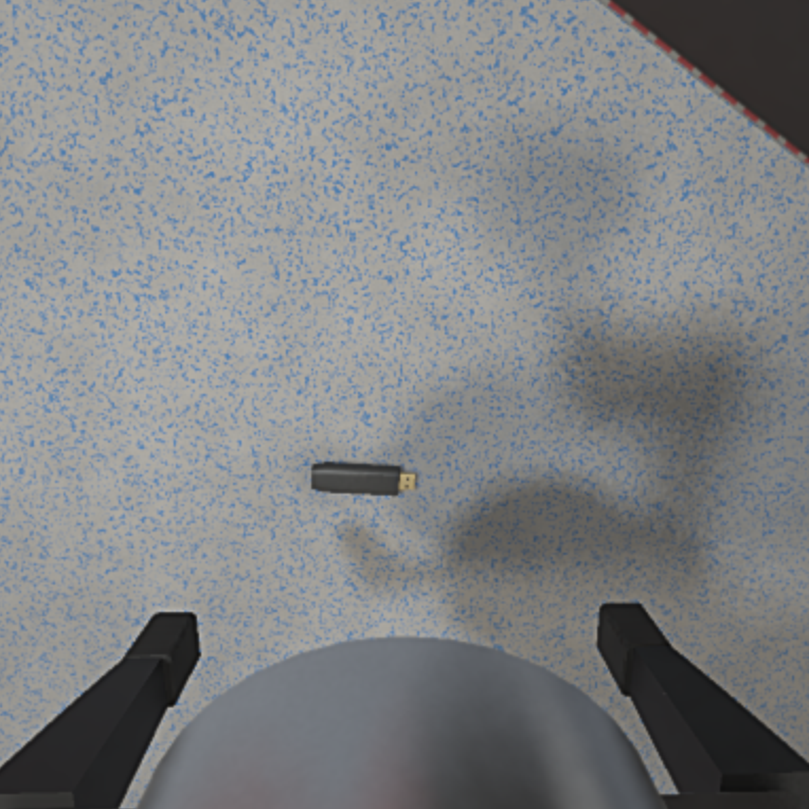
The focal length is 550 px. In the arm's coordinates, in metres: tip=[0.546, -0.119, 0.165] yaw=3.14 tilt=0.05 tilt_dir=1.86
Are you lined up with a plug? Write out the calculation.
Plug: at (361, 479)
Where the gripper would land: (394, 453)
Error right in the image ≈ -0.015 m
Error up in the image ≈ -0.009 m
Image right, in the arm's axes = (cos(yaw), sin(yaw)) = (cos(3.14), sin(3.14)) = (-1.000, 0.002)
Image up, in the arm's axes = (-sin(yaw), cos(yaw)) = (-0.002, -1.000)
Move = error right × image right + error up × image up = -0.015 × (-1.000, 0.002) + (-0.009) × (-0.002, -1.000) = (0.015, 0.009) m
New position = tip + move = (0.546, -0.119) + (0.015, 0.009) = (0.561, -0.110) m
Length of the move = √(0.015² + 0.009²) = 0.017 m
Lined up (within 0.02 m)? 0.017 < 0.02, so yes
